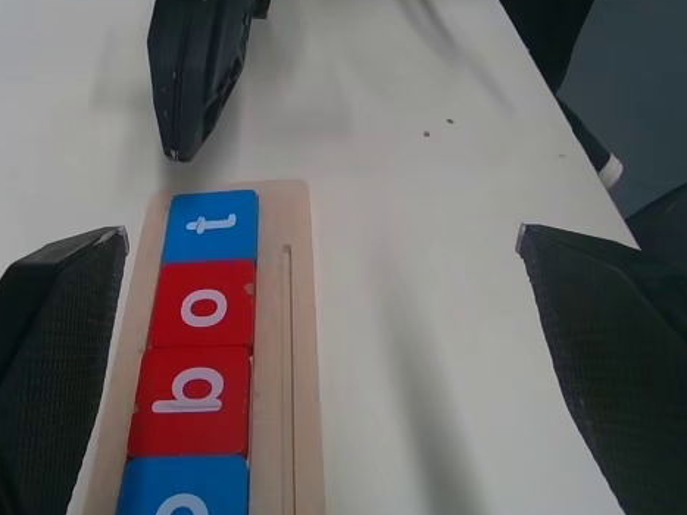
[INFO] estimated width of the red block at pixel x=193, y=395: 32 millimetres
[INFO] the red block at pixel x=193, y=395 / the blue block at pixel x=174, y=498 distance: 27 millimetres
